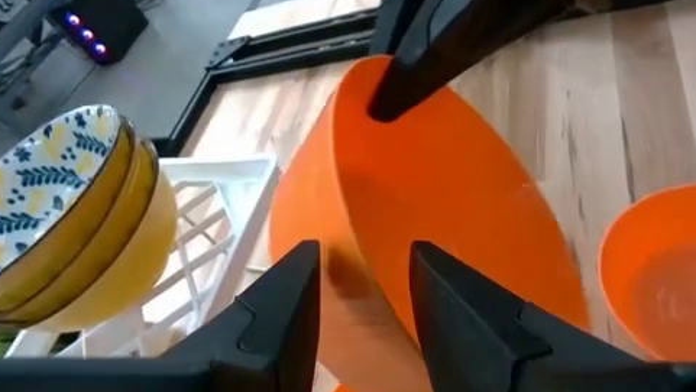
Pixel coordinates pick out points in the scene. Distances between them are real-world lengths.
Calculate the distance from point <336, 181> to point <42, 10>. 3132 mm
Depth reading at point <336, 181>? 117 mm
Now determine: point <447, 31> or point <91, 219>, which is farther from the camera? point <91, 219>
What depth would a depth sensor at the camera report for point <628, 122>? 380 mm
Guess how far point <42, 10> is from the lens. 2521 mm
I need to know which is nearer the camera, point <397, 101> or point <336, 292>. point <336, 292>
